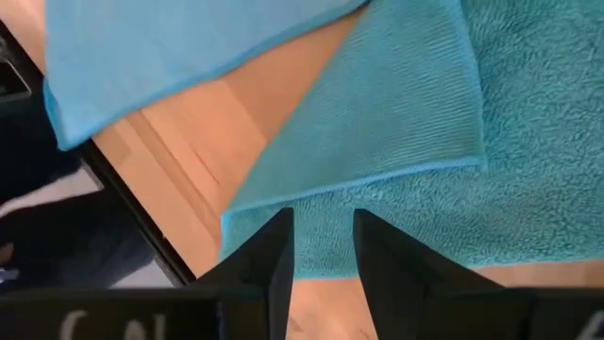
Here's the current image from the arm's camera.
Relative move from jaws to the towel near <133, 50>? Left 14.3 centimeters, up 6.1 centimeters, forward 16.1 centimeters.
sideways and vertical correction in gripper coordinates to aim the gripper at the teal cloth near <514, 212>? Right 10.6 centimeters, down 2.4 centimeters.
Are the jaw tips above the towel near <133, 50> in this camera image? No.
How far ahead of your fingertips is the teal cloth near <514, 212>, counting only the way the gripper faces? Approximately 5.1 centimeters.
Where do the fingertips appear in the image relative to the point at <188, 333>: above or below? Above.
